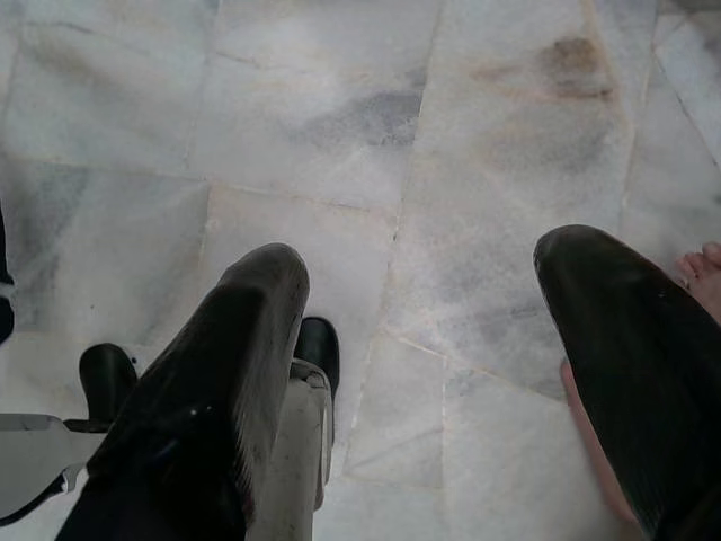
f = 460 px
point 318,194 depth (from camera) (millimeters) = 658
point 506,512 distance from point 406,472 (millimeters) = 152
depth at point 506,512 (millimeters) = 644
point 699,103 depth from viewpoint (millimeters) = 695
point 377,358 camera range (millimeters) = 646
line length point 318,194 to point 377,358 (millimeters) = 249
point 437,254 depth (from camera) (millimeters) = 657
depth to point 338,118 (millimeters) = 662
